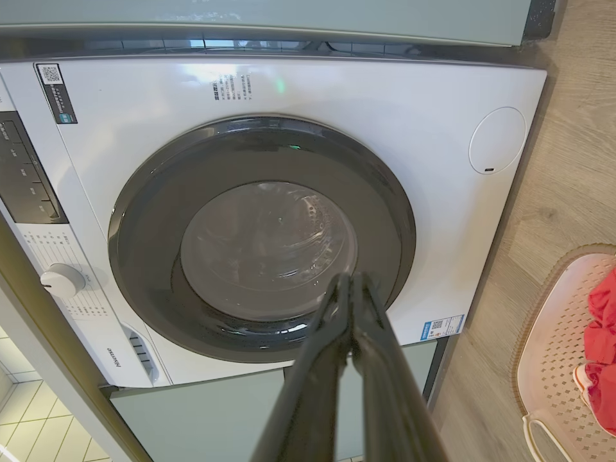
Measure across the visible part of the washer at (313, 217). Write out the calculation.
Actual span ≈ 83.1 cm
Edges: (10, 225), (501, 213)
Apparent span = √((501 − 10)² + (225 − 213)²) = 491 px
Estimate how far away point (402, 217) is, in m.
0.532
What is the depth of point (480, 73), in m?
0.484
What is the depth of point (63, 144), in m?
0.410
